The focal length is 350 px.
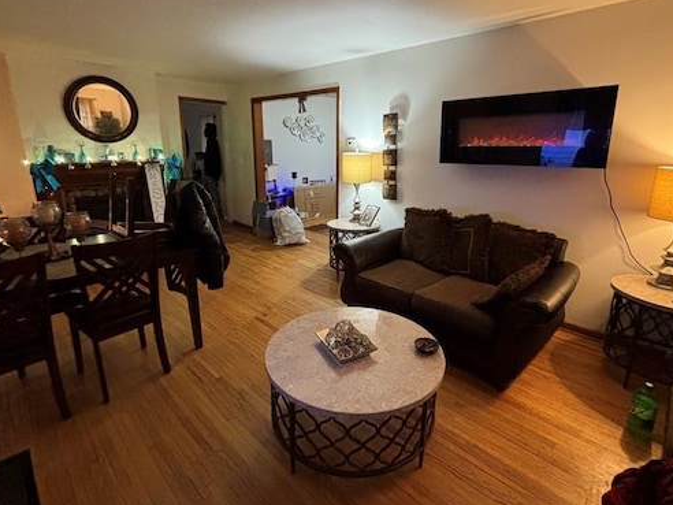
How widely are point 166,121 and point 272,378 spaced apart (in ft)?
15.2

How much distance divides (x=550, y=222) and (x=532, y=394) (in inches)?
53.8

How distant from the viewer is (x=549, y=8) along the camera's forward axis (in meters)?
2.28

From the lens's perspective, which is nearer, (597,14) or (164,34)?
(597,14)

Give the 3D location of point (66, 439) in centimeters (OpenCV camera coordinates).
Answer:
(-136, 93, 184)

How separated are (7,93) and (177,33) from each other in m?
2.38

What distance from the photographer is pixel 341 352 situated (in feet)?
5.72

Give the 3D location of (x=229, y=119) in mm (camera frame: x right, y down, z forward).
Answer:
(-1839, -2300, 5786)

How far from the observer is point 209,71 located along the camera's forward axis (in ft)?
14.8

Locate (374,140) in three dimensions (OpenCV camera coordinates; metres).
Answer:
(0.42, -1.29, 3.85)

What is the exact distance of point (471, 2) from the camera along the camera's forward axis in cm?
217

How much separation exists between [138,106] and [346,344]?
179 inches

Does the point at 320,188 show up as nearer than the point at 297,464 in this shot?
No

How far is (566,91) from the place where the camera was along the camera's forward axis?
2.43 metres

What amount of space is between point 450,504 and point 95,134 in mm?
5122

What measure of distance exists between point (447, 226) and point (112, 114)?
4.40 m

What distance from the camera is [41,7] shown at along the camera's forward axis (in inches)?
91.5

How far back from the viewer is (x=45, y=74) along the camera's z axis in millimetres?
3793

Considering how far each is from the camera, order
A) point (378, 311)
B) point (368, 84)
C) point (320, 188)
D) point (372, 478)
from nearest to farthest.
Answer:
point (372, 478)
point (378, 311)
point (368, 84)
point (320, 188)

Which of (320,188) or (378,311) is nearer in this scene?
(378,311)

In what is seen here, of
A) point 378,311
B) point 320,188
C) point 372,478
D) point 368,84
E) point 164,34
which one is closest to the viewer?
point 372,478

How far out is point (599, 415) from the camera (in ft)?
6.59

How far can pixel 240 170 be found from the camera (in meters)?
5.88
